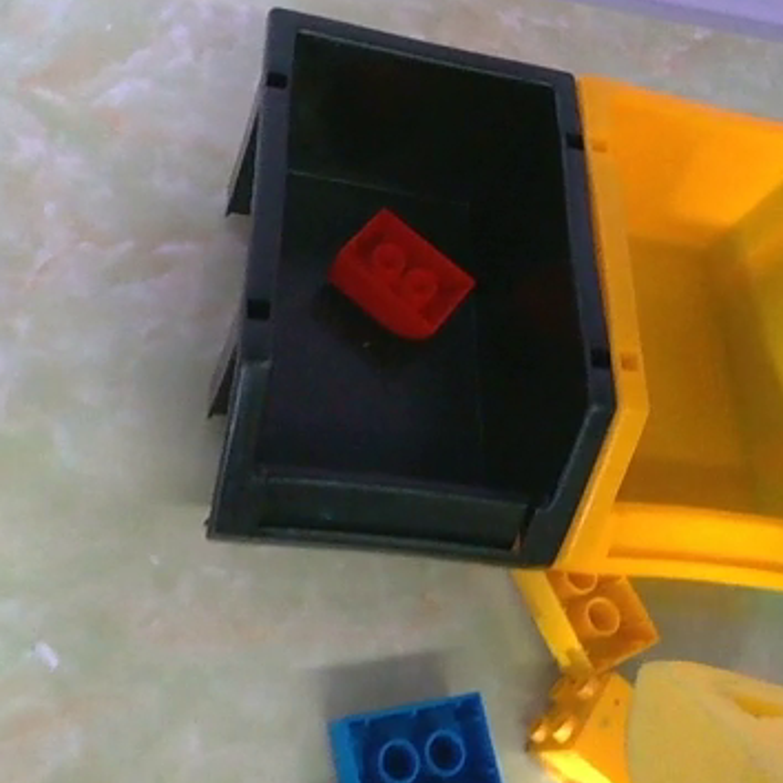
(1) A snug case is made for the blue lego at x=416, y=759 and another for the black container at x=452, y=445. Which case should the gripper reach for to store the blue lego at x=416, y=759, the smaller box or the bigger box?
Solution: the smaller box
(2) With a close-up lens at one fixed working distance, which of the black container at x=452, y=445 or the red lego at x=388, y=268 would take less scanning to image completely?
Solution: the red lego
